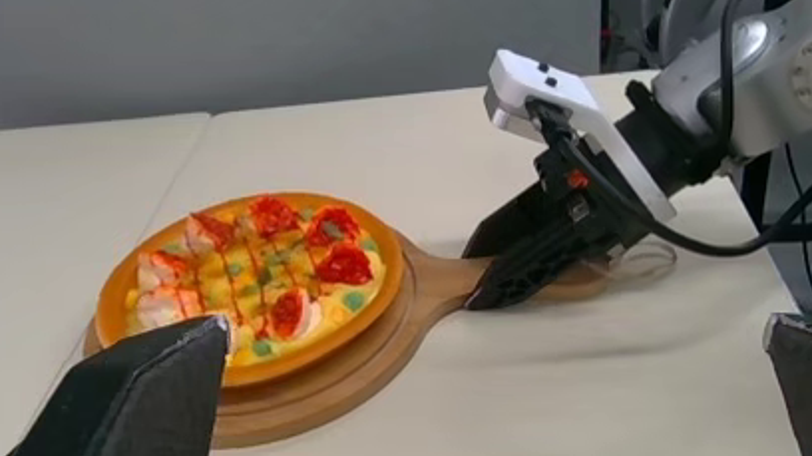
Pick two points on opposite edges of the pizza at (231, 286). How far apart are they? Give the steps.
Real size ≈ 14.3 cm
Edges: (127, 313), (378, 250)
Apparent size = √((378 - 127)² + (313 - 250)²) = 259 px
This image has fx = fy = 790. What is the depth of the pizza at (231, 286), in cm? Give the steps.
Depth = focal length × real size / apparent size = 790 × 14.3 / 259 = 43.6 cm
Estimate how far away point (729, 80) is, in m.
0.360
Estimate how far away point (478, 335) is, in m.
0.419
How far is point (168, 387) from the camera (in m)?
0.079
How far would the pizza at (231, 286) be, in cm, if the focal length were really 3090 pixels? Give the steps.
Depth = focal length × real size / apparent size = 3090 × 14.3 / 259 = 170.6 cm
